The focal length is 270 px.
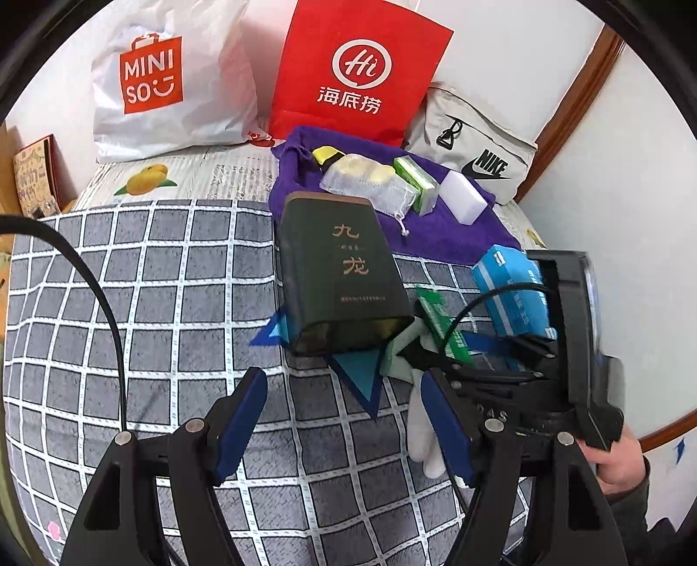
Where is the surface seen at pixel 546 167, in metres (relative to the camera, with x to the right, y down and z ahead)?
(0.619, -0.412, 0.561)

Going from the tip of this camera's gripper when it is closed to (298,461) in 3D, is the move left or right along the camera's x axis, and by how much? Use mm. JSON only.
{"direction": "left", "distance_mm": 30}

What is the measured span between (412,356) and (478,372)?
0.07m

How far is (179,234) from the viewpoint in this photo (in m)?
0.21

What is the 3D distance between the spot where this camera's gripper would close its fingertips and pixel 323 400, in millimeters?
70

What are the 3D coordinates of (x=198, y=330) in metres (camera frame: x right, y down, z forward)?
(-0.111, 0.022, 0.182)

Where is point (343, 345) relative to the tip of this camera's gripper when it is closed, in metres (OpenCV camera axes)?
(0.000, -0.002, 0.070)

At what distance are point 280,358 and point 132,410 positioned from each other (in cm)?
12.2

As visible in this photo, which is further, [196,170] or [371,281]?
[196,170]

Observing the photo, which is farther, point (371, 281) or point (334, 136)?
point (334, 136)

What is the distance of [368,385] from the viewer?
0.21 m

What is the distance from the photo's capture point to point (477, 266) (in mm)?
317

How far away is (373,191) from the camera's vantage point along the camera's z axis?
28.7cm

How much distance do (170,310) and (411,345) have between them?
20.6cm

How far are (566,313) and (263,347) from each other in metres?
0.20

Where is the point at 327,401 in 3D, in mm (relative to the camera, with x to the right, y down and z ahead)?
(-12, 73, 188)

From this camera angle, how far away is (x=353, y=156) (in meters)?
0.31

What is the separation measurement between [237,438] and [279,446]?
0.307 feet

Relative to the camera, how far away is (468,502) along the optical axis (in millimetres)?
169

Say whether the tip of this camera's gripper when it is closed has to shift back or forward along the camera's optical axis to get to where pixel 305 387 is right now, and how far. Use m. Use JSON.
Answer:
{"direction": "forward", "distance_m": 0.059}

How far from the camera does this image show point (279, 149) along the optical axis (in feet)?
1.08

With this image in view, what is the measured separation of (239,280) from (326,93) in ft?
1.03

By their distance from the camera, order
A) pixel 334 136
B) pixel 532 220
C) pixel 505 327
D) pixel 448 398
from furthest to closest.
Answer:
pixel 532 220
pixel 334 136
pixel 505 327
pixel 448 398

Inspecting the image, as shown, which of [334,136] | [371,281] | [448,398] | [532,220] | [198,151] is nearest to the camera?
[448,398]

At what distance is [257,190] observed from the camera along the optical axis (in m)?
0.28

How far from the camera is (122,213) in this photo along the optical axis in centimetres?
18.5
